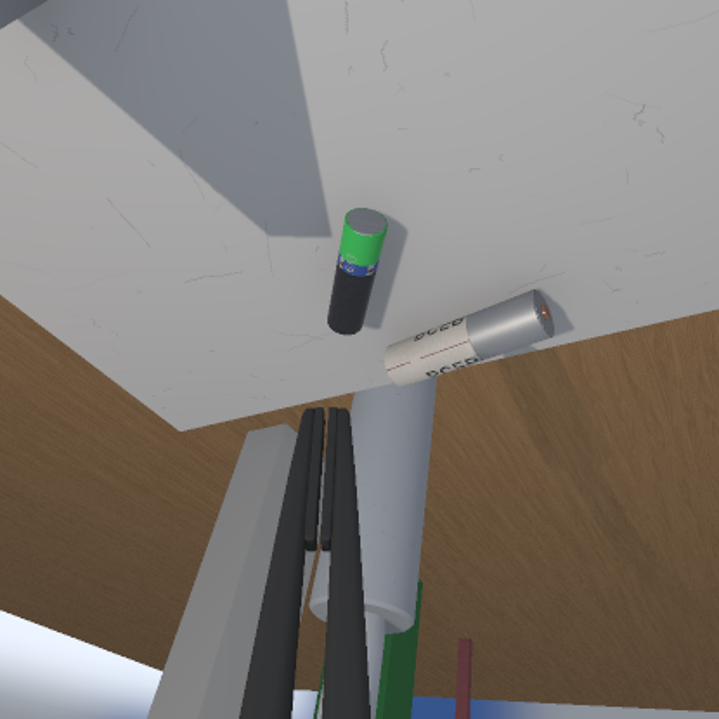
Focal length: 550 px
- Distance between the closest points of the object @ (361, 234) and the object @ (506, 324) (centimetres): 1.6
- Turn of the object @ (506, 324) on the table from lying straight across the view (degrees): 38
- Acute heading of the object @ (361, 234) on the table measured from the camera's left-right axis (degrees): 81
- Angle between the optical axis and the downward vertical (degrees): 51
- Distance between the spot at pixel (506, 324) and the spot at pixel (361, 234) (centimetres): 6.1
